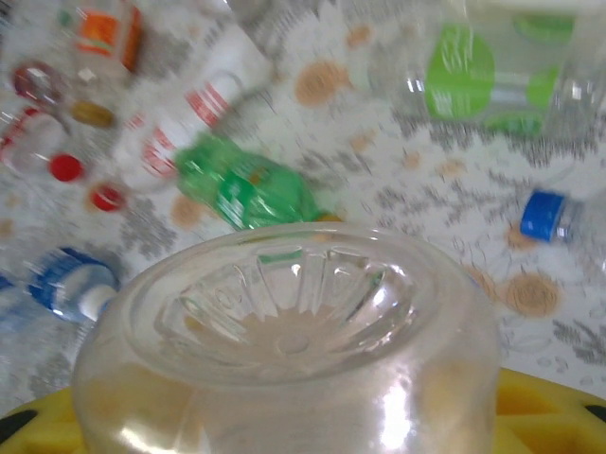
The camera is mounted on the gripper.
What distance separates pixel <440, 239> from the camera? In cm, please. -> Roughly 26.1 centimetres.
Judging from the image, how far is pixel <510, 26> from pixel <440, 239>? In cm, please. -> Approximately 13.8 centimetres.
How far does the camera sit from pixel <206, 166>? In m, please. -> It's about 0.298 metres away.
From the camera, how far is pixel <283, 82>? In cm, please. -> Looks like 35.4 centimetres.
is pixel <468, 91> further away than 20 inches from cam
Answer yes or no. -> No.
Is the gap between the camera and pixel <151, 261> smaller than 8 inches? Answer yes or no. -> No.
